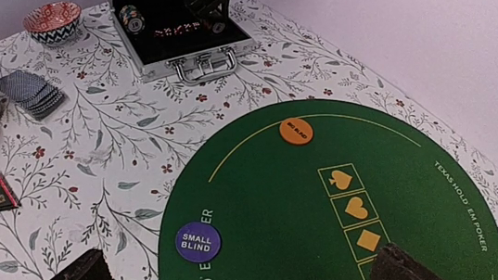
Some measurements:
**Sorting by position in the frame with the lowest in the image listed first, which of the purple button at pixel (197, 238) or the orange BIG BLIND button at pixel (296, 131) comes first?**
the purple button

**Is the purple button at pixel (197, 238) the wrong answer to 'which is more to the left in this image, the purple button at pixel (197, 238) or the orange BIG BLIND button at pixel (296, 131)?'**
no

**After a quarter turn clockwise of the image, which of the purple button at pixel (197, 238) or the orange BIG BLIND button at pixel (296, 131) lies closer to the right edge?**
the orange BIG BLIND button

**If the gripper slid straight sideways into the purple button at pixel (197, 238), which side of the purple button at pixel (197, 238), as the camera sees it, would take the hit, left or right?**
right

